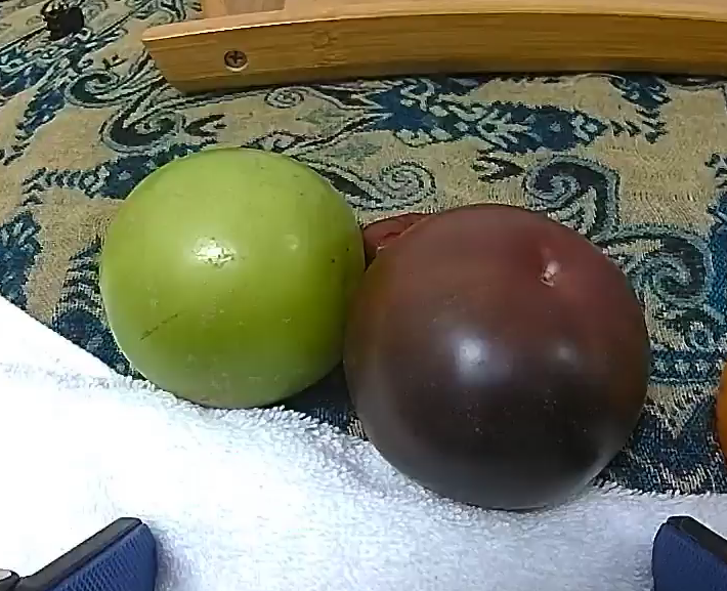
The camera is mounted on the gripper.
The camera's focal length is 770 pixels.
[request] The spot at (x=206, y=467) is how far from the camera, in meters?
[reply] 0.152 m
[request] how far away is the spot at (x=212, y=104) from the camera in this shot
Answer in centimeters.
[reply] 26.4 cm
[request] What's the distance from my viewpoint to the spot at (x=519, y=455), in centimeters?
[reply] 13.4 cm
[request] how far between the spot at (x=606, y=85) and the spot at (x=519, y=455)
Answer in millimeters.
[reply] 173 mm
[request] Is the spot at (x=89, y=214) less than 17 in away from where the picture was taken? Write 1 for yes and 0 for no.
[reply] 1
